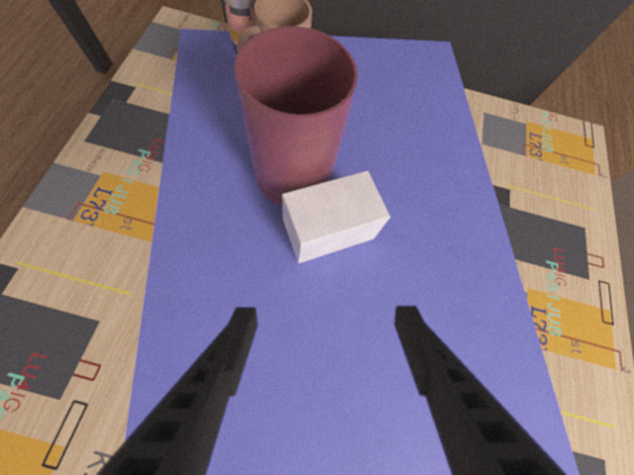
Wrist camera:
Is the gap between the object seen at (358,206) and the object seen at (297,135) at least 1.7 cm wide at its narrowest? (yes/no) No
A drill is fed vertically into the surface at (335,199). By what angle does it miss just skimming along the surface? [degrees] 90
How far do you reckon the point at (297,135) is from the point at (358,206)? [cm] 9.9
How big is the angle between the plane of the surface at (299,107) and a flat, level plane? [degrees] 89
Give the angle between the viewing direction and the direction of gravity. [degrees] 21
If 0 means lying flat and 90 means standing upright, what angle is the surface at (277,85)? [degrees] 90
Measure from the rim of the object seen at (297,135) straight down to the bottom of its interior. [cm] 15.1
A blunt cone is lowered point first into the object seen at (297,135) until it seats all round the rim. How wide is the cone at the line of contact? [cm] 9.4
